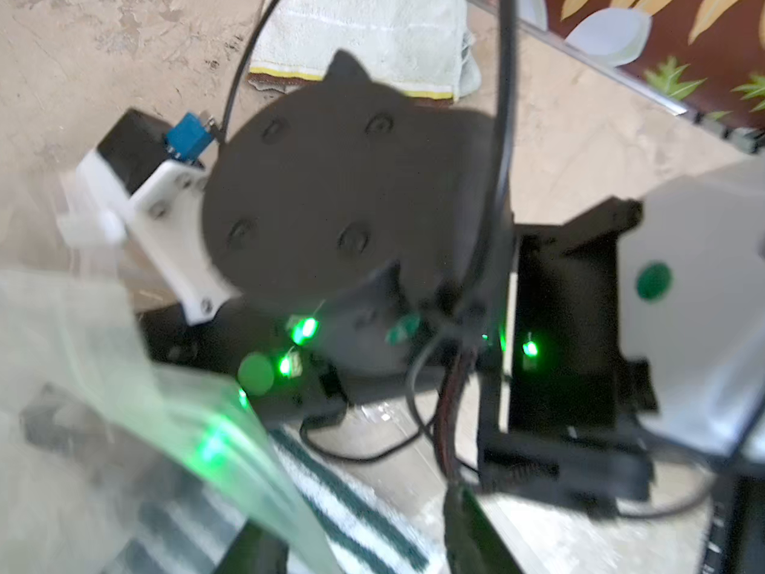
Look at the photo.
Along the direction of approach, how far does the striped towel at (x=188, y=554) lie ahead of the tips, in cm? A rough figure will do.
8 centimeters.

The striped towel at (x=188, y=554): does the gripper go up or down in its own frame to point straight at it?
Down.

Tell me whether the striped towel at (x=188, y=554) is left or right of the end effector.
Left.

